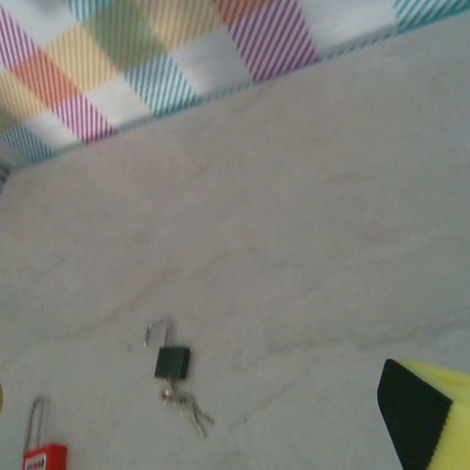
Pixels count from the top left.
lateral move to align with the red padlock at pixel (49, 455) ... left 12.6 cm
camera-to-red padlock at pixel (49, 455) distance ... 35.1 cm
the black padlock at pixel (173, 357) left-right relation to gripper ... left
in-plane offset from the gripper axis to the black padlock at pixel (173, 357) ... left 1.1 cm, down 17.5 cm
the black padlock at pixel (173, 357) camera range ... 34.1 cm
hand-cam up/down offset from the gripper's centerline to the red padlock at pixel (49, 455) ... down 26.4 cm
